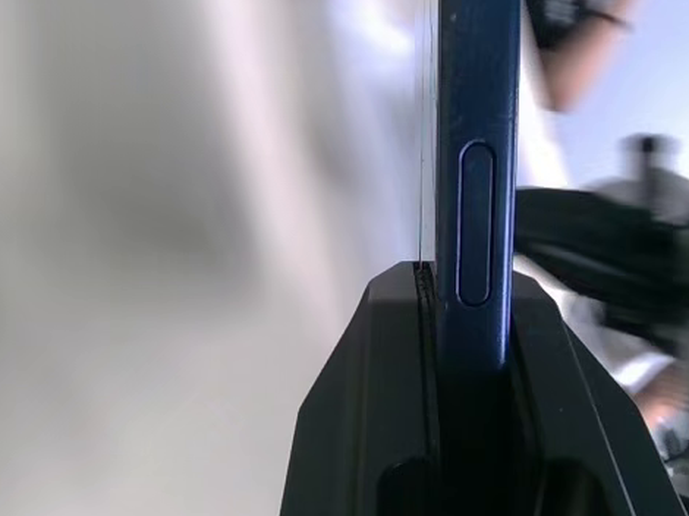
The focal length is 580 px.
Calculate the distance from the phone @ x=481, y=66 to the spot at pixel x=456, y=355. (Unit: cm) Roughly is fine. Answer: 3
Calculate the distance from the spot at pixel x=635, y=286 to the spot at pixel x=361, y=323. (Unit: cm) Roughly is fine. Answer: 14
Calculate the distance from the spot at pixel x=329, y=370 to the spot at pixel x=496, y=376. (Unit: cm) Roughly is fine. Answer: 2
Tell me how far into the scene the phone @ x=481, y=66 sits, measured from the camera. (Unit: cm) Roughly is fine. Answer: 6
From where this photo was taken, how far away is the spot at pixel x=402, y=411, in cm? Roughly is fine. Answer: 6
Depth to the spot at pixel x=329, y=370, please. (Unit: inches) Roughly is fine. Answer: 3
